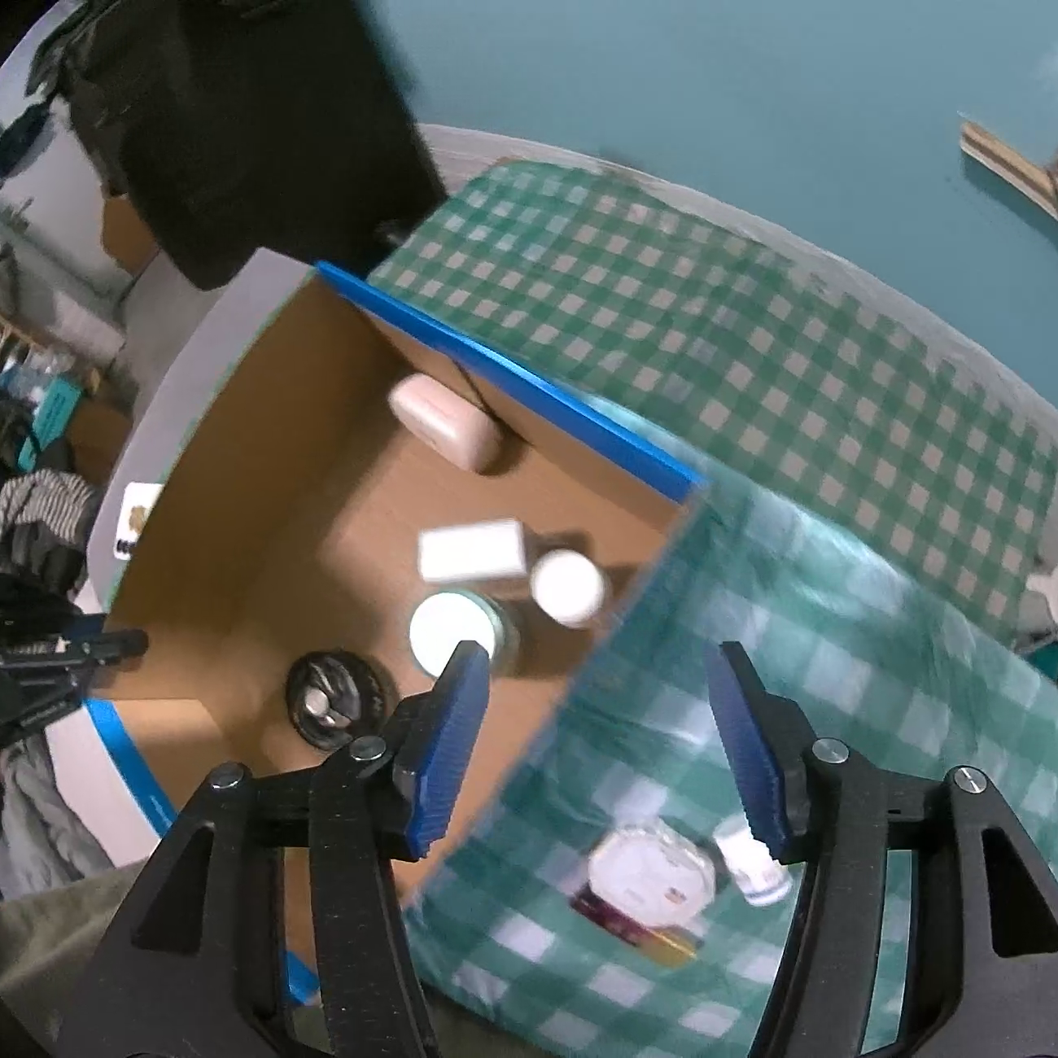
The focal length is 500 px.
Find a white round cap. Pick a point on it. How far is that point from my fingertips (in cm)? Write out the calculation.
Where the fingertips would meet: at (602, 664), depth ≈ 12.9 cm
White round cap: at (566, 582), depth ≈ 20.9 cm
Forward = object depth − fingertip depth = 20.9 − 12.9 = 8.0 cm
Right of the fingertips ≈ -1.4 cm
Down from the fingertips ≈ -1.3 cm
Total distance = √(forward² + right² + down²) = √(8.0² + (-1.4)² + (-1.3)²) = 8.2 cm
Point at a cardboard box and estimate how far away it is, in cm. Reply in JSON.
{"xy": [277, 545], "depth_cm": 29.0}
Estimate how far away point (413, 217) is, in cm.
100.2
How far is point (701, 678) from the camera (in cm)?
25.0
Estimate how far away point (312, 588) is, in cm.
28.2
